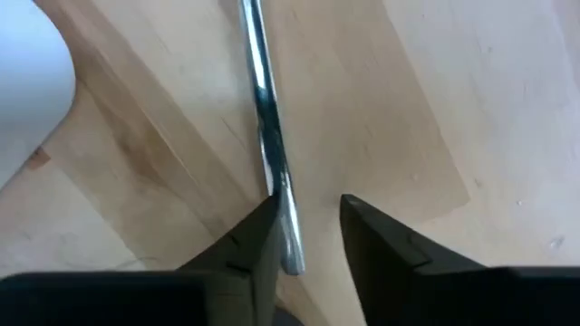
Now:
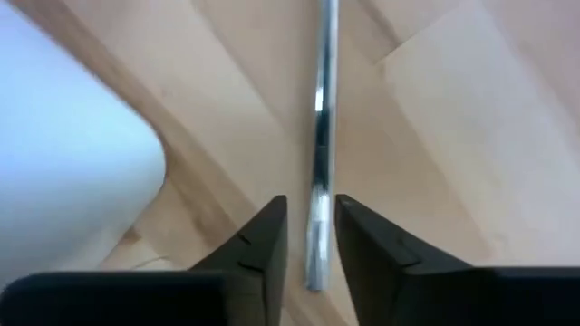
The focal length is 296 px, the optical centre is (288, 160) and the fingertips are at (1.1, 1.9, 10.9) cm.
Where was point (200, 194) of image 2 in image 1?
[125, 107]
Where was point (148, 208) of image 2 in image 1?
[60, 126]
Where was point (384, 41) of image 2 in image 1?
out of view
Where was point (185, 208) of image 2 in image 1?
[107, 125]
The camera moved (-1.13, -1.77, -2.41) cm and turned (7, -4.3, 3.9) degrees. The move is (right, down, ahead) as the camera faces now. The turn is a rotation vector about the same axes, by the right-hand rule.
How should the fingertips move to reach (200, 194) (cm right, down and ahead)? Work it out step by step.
Same point in image 1: (125, 107)
Lens distortion: small
Without the rotation = (125, 107) rotated by (-7, 4.3, -3.9) degrees = (153, 155)
Shift in x = 153 - 200 = -47 px
Pixels from centre = 153 - 288 = -135 px
Depth = (focal length * move right - pixels from centre * move ahead) / shift = (296 * (-1.13) - (-135) * (-2.41)) / (-47) = (-334.48 - 325.35) / (-47) = -659.83 / (-47) = 14.0 cm
Right of the camera = (x - centre x) * depth / focal length = (200 - 288) * 14.0 / 296 = -4.2 cm
Down from the camera = (y - centre y) * depth / focal length = (194 - 160) * 14.0 / 296 = 1.6 cm
Offset = (right, down, depth) - fingertips = (-4.2, 1.6, 14.0) - (1.1, 1.9, 10.9) = (-5.3, -0.3, 3.1) cm
Would the fingertips close on that exact spot? no
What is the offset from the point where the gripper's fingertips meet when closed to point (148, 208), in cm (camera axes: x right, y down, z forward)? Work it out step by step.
Same point in image 1: (60, 126)
Lens distortion: small
Without the rotation = (60, 126) rotated by (-7, 4.3, -3.9) degrees = (94, 177)
Shift in x = 94 - 148 = -54 px
Pixels from centre = 94 - 288 = -194 px
Depth = (focal length * move right - pixels from centre * move ahead) / shift = (296 * (-1.13) - (-194) * (-2.41)) / (-54) = (-334.48 - 467.54) / (-54) = -802.02 / (-54) = 14.9 cm
Right of the camera = (x - centre x) * depth / focal length = (148 - 288) * 14.9 / 296 = -7.0 cm
Down from the camera = (y - centre y) * depth / focal length = (208 - 160) * 14.9 / 296 = 2.4 cm
Offset = (right, down, depth) - fingertips = (-7.0, 2.4, 14.9) - (1.1, 1.9, 10.9) = (-8.1, 0.5, 4.0) cm
Would the fingertips close on that exact spot? no
